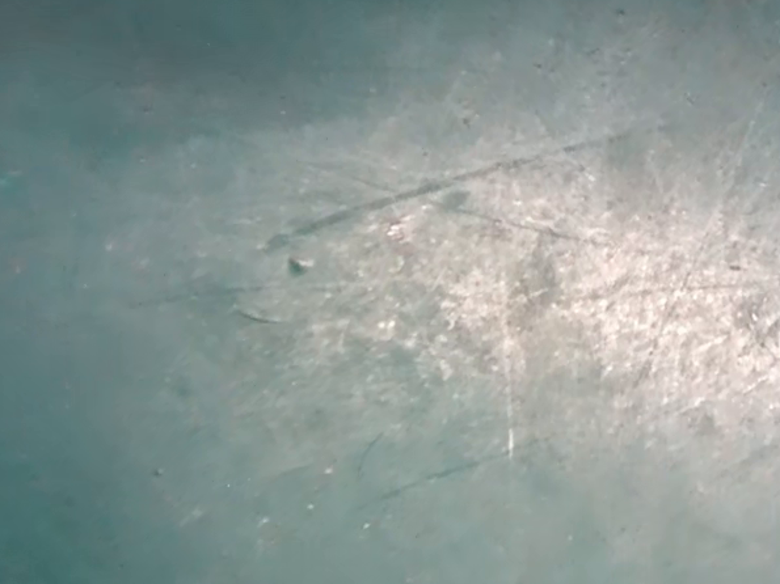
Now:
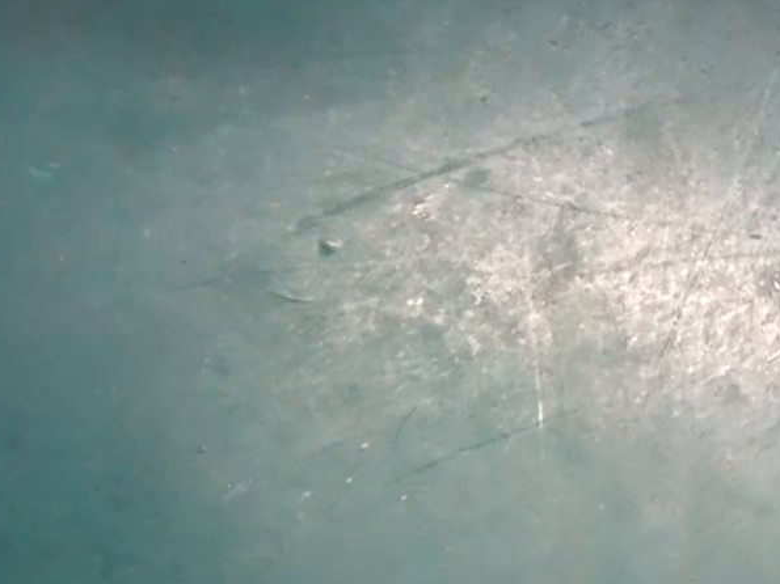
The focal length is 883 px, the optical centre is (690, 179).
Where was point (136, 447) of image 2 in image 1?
[88, 468]
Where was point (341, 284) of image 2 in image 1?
[310, 305]
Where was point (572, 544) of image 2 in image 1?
[537, 575]
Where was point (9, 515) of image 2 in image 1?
out of view
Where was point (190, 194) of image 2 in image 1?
[157, 208]
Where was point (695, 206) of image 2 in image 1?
[675, 235]
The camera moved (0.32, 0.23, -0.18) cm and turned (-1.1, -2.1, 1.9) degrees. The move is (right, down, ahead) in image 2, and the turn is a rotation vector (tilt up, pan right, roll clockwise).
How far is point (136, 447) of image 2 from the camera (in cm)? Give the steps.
Same point in image 1: (88, 468)
Lens distortion: small, but non-square pixels can throw off triangulation
Estimated depth ≈ 17.4 cm
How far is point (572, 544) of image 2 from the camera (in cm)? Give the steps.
Same point in image 1: (537, 575)
Lens distortion: small, but non-square pixels can throw off triangulation
Estimated depth ≈ 20.8 cm
